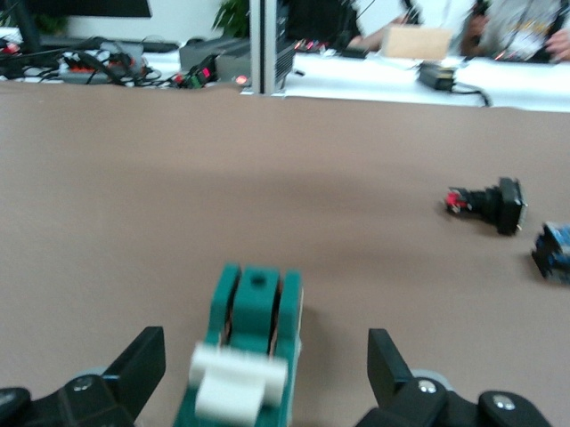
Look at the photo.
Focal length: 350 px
What depth would a depth sensor at the camera report for pixel column 94, row 139?
1. 22cm
2. 44cm
2. 44cm
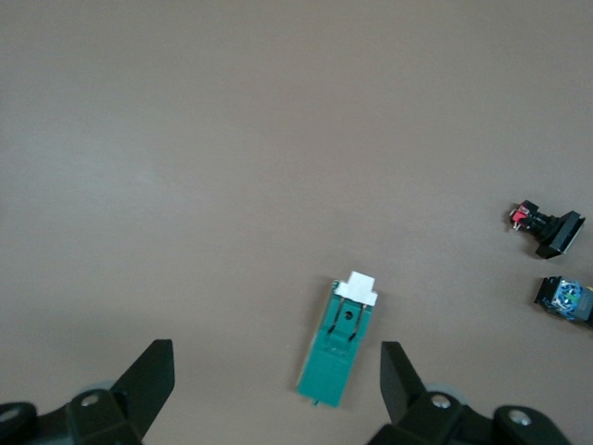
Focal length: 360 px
What depth would a depth sensor at the camera report for pixel column 31, row 204?
1. 42cm
2. 21cm
1. 42cm
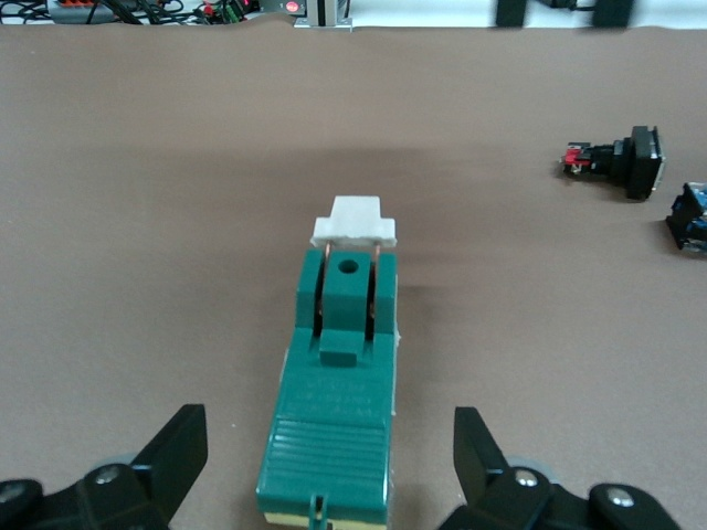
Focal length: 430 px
What depth would a depth sensor at the camera report for pixel column 379, row 189?
1. 48cm
2. 31cm
2. 31cm
